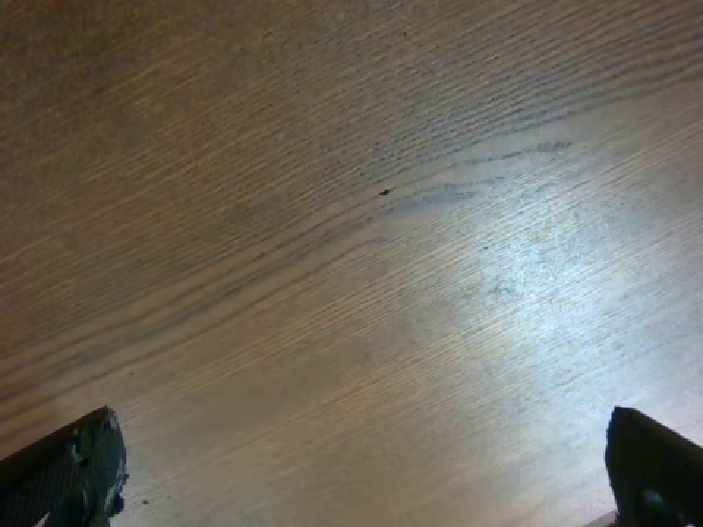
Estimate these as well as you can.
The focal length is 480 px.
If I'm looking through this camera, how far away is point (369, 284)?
228 millimeters, roughly.
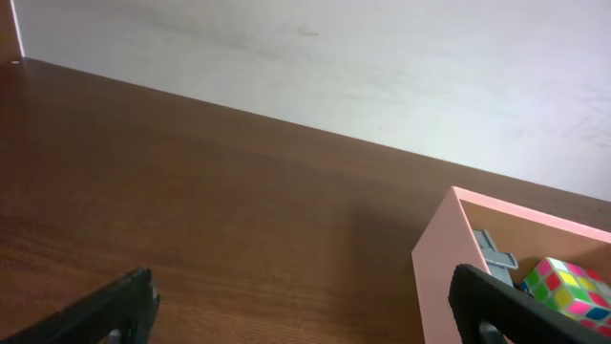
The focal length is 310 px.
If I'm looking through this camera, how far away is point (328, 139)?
592 millimeters, roughly.
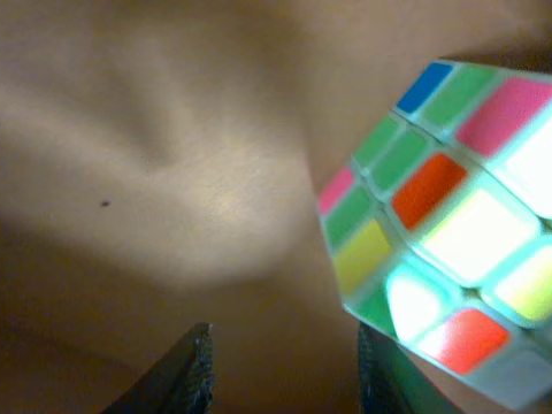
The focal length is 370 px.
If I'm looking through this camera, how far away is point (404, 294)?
87 millimeters, roughly.
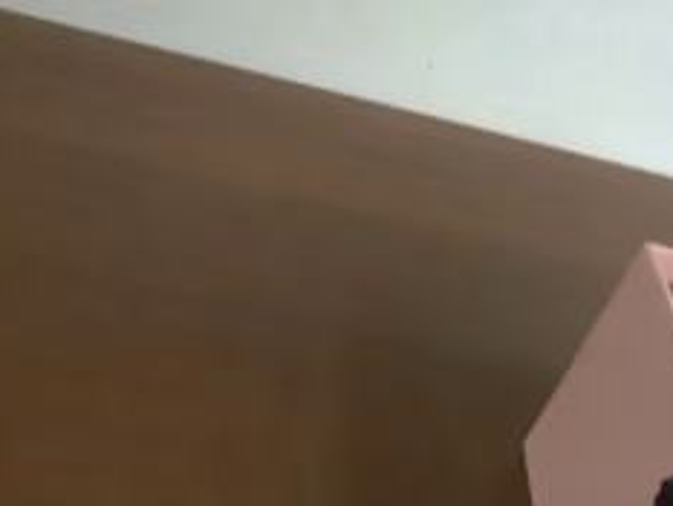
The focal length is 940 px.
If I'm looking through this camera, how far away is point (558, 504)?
347 millimeters, roughly.
